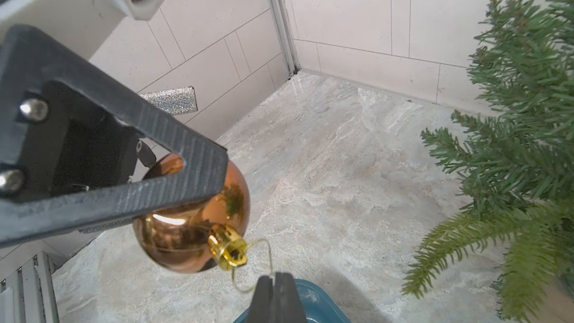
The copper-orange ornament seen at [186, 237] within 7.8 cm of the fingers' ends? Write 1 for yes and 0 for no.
1

